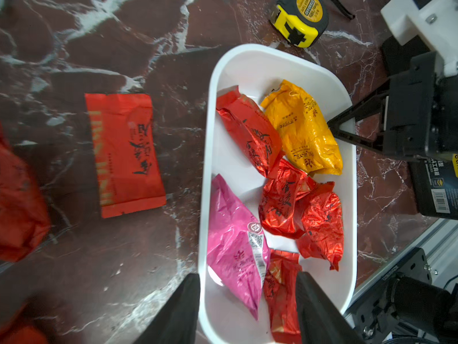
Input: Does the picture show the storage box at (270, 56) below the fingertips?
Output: No.
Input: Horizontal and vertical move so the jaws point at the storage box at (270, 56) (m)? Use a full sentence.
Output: In the plane at right angles to the fingers, the tool must move to align with the storage box by 0.022 metres right and 0.097 metres up.
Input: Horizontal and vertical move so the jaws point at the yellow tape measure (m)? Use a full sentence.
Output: In the plane at right angles to the fingers, the tool must move to align with the yellow tape measure by 0.071 metres right and 0.139 metres up.
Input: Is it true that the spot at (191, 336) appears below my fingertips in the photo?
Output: Yes.
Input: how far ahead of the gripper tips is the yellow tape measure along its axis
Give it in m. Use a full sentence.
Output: The axial distance from the jaws to the yellow tape measure is 0.248 metres.
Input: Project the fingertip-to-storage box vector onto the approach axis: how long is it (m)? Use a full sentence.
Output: Along the gripper's pointing direction, the storage box lies ahead of the fingertips by 0.147 metres.
